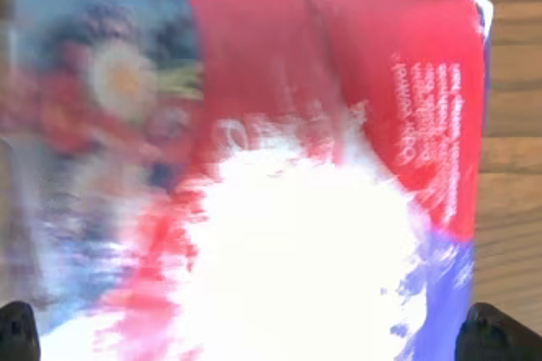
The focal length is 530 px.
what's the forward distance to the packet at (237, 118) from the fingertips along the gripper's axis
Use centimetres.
Approximately 3.5 centimeters
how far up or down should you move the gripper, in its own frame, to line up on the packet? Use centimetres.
Up 2.7 centimeters
